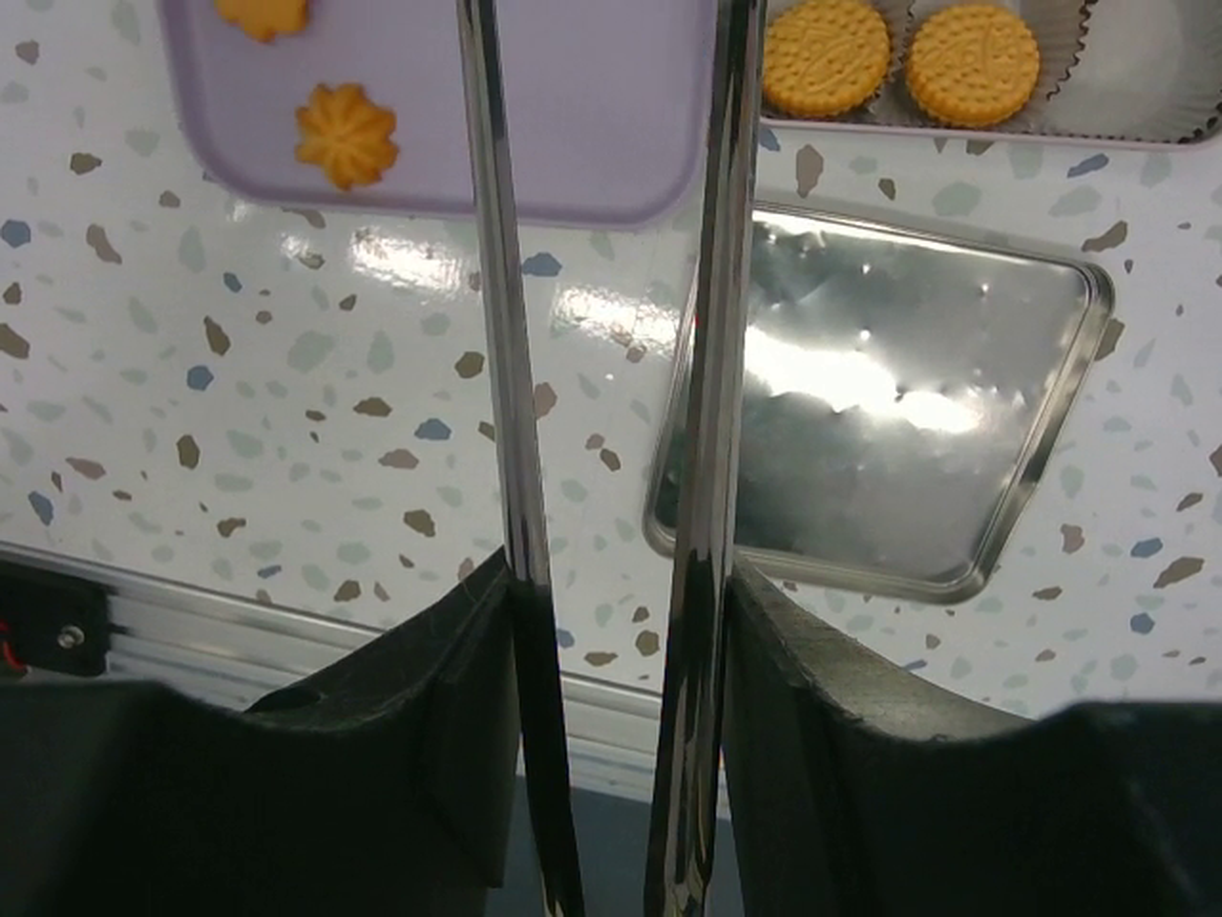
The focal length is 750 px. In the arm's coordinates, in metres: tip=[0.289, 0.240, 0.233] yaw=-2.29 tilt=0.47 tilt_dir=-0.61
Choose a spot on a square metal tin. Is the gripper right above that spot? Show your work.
Square metal tin: at (879, 400)
Where the gripper would land: (650, 320)
Error right in the image ≈ 0.112 m
Error up in the image ≈ -0.038 m
Image right, in the arm's axes = (cos(yaw), sin(yaw)) = (cos(-2.29), sin(-2.29)) = (-0.659, -0.752)
Image up, in the arm's axes = (-sin(yaw), cos(yaw)) = (0.752, -0.659)
Move = error right · image right + error up · image up = 0.112 · (-0.659, -0.752) + (-0.038) · (0.752, -0.659) = (-0.102, -0.059) m
Goal = tip + move = (0.289, 0.240) + (-0.102, -0.059) = (0.187, 0.181) m
Length of the move = √((-0.102)² + (-0.059)²) = 0.118 m
Lined up (within 0.02 m)? 0.118 ≥ 0.02, so no
